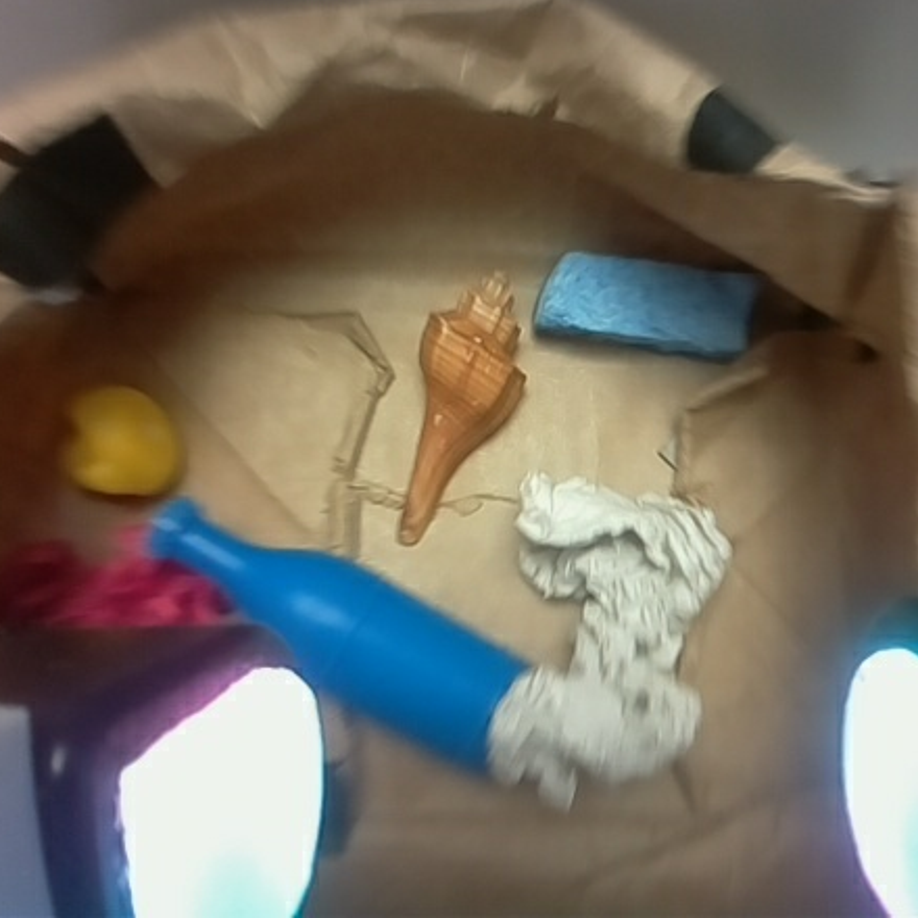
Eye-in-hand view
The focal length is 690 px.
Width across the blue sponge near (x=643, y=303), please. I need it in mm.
30 mm
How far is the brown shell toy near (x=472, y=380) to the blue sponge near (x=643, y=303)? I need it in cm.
6.2 cm
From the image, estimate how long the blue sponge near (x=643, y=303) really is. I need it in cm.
6.8 cm
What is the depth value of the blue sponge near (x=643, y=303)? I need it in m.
0.227 m
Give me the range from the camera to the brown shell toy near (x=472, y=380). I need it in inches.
8.4 in
